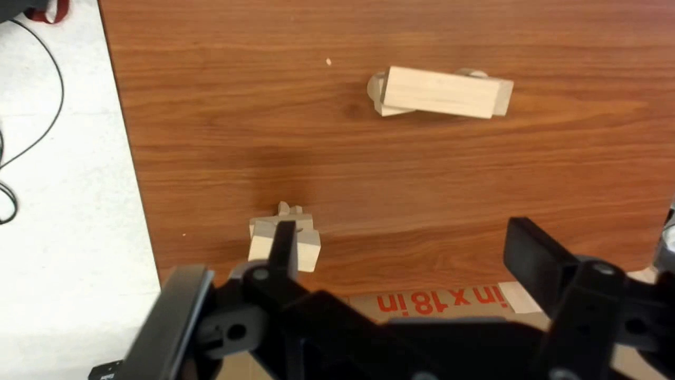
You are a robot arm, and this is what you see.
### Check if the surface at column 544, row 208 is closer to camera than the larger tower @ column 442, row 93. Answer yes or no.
No.

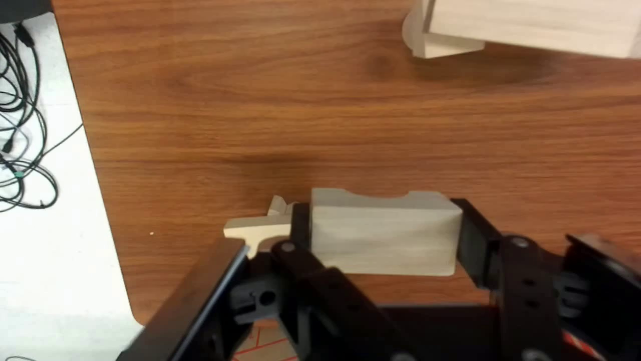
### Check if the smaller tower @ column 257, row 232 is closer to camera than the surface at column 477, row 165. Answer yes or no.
Yes.

